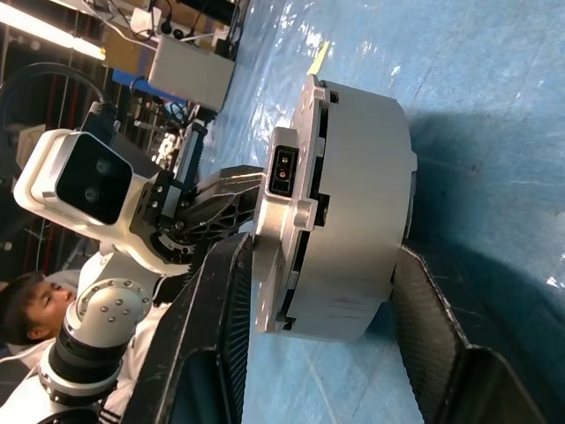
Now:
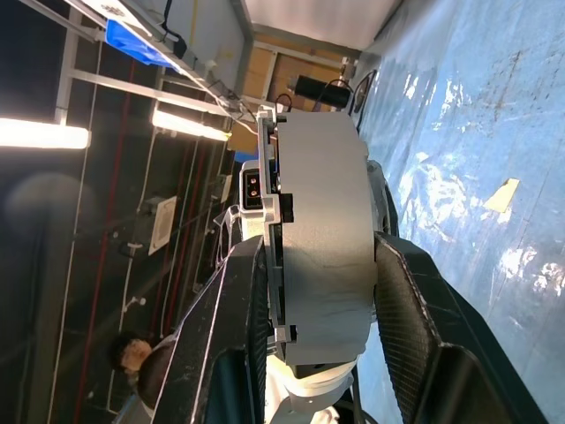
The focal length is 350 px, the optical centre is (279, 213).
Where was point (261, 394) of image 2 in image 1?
on the gripper
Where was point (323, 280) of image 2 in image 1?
moved
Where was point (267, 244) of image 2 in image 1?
on the gripper
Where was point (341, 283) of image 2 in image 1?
moved
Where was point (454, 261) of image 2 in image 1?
hidden
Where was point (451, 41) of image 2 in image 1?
out of view
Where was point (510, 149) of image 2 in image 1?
[329, 17]
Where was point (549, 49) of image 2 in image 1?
out of view
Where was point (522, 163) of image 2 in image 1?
[334, 26]
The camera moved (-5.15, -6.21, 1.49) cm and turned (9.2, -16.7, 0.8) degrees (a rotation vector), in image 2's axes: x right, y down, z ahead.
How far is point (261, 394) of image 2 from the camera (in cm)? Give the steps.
Same point in image 1: it moves with the camera, so can't triangulate
Estimated depth ≈ 7.0 cm
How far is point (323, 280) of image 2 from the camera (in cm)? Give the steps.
Same point in image 1: it moved, so can't triangulate
Estimated depth ≈ 9.0 cm
